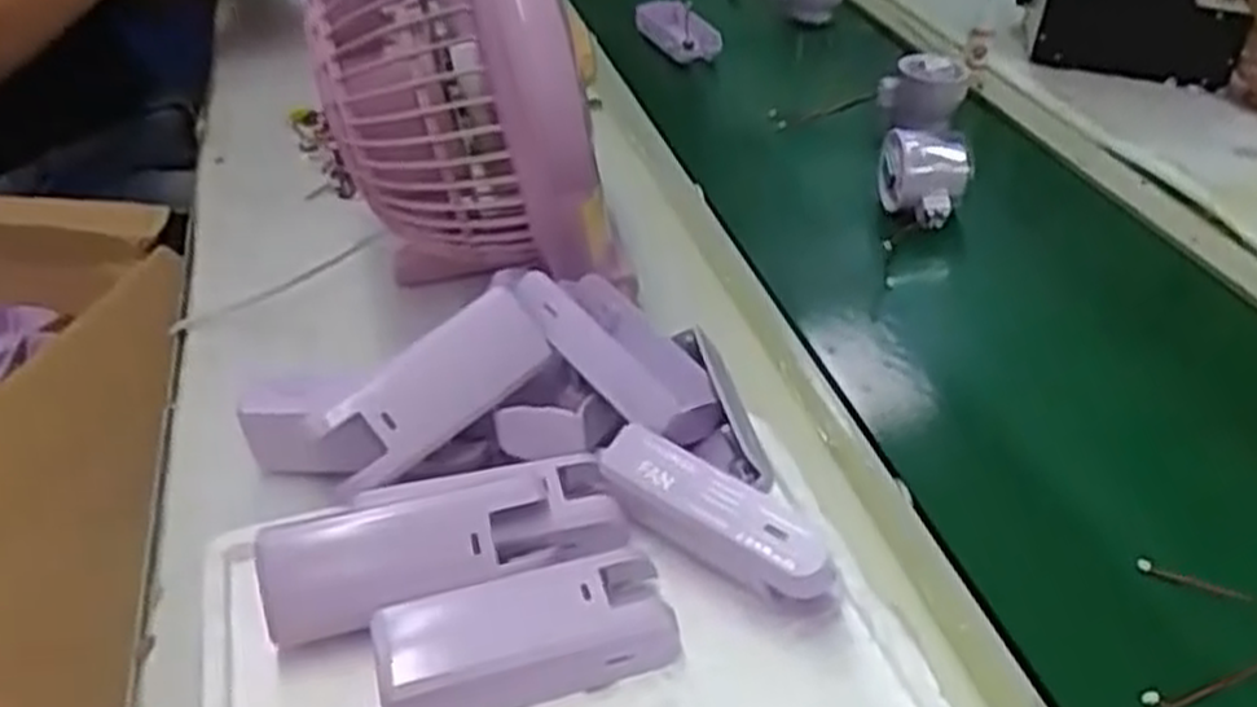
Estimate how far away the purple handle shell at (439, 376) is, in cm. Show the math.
Endpoints: (339, 489), (545, 334)
True size ≈ 11.0 cm
Size in pixels = √((545 - 339)² + (489 - 334)²) = 258 px
Focal length ≈ 1030 px
Distance from the camera = focal length · true size / size in pixels = 1030 · 11.0 / 258 = 43.9 cm
